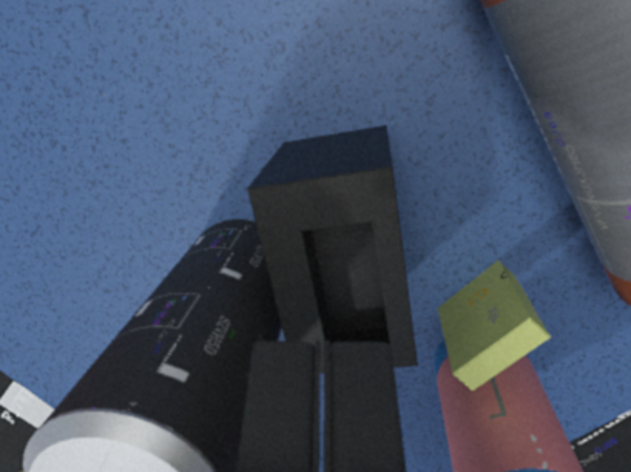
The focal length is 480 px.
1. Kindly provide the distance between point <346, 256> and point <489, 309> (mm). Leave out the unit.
71
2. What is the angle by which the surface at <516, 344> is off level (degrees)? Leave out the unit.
0
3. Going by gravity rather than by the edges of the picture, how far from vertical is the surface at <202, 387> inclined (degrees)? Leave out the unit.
0
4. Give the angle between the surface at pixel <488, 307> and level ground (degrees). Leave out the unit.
90
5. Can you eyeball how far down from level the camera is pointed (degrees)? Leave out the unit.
66
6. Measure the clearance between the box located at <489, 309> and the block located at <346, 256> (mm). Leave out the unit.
23
